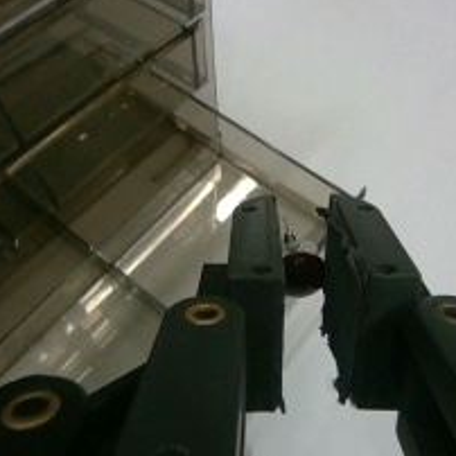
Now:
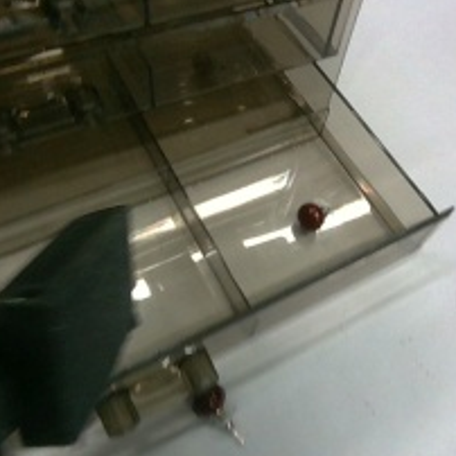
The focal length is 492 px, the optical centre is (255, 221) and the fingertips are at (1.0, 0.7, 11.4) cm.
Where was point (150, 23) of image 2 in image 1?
[24, 141]
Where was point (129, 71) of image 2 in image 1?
[25, 183]
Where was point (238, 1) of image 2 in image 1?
[112, 70]
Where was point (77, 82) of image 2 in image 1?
out of view
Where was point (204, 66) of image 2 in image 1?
[93, 151]
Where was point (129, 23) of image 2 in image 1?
[6, 150]
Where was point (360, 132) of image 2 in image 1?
[253, 144]
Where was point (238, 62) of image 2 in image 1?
[126, 126]
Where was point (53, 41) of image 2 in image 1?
out of view
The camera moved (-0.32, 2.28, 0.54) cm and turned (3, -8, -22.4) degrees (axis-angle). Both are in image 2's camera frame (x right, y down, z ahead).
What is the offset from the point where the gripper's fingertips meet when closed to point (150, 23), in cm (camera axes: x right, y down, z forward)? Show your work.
Match in image 1: (24, 141)
Lens distortion: small
Corrected for the turn = (24, 141) rotated by (-3, 8, 22.4) degrees = (143, 106)
Shift in y = 106 - 23 = 83 px
Pixels from centre = 106 - 221 = -115 px
Depth = (focal length * move down - pixels from centre * move ahead) / shift = (492 * 2.28 - (-115) * 0.54) / 83 = (1121.76 - (-62.1)) / 83 = 1183.86 / 83 = 14.3 cm
Right of the camera = (x - centre x) * depth / focal length = (150 - 255) * 14.3 / 492 = -3.1 cm
Down from the camera = (y - centre y) * depth / focal length = (23 - 221) * 14.3 / 492 = -5.8 cm
From the fingertips = (right, down, depth) - fingertips = (-3.1, -5.8, 14.3) - (1.0, 0.7, 11.4) = (-4.1, -6.5, 2.9) cm
Between the fingers? no
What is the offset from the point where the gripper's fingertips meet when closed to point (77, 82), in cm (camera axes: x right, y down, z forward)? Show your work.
Match in image 1: out of view, so can't triangulate
Depth ≈ 14.4 cm
Right of the camera = (x - centre x) * depth / focal length = (77 - 255) * 14.4 / 492 = -5.2 cm
Down from the camera = (y - centre y) * depth / focal length = (82 - 221) * 14.4 / 492 = -4.1 cm
From the fingertips = (right, down, depth) - fingertips = (-5.2, -4.1, 14.4) - (1.0, 0.7, 11.4) = (-6.2, -4.8, 3.0) cm
Between the fingers? no
